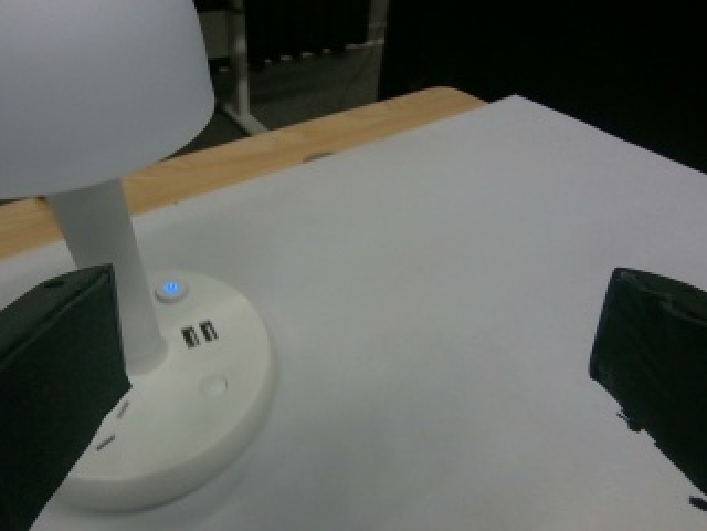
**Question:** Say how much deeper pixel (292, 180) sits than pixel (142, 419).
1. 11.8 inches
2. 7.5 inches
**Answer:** 2.

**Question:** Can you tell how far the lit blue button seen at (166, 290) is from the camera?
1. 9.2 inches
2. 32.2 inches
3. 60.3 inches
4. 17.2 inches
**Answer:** 1.

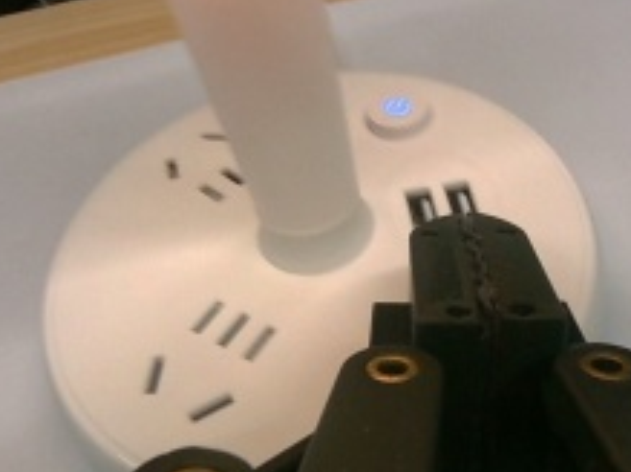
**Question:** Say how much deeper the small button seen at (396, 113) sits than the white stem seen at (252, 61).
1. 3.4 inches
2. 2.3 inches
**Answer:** 2.

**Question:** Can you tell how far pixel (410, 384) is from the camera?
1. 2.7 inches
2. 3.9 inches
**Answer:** 1.

